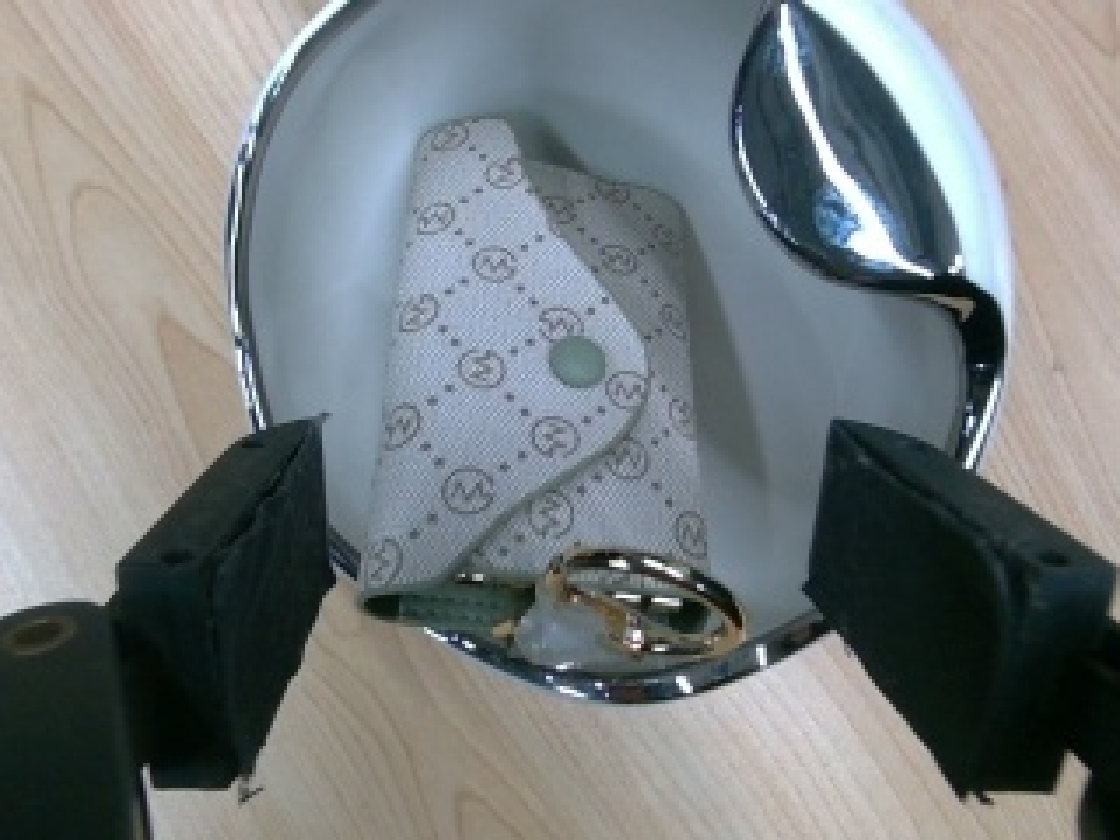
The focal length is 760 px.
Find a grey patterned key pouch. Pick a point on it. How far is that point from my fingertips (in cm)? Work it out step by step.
Where the fingertips would meet: at (566, 463), depth ≈ 11.2 cm
Grey patterned key pouch: at (537, 470), depth ≈ 12.8 cm
Forward = object depth − fingertip depth = 12.8 − 11.2 = 1.6 cm
Right of the fingertips ≈ -0.4 cm
Down from the fingertips ≈ 0.2 cm
Total distance = √(forward² + right² + down²) = √(1.6² + (-0.4)² + 0.2²) = 1.7 cm
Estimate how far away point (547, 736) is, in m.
0.211
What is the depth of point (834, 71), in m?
0.096
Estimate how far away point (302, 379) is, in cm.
15.0
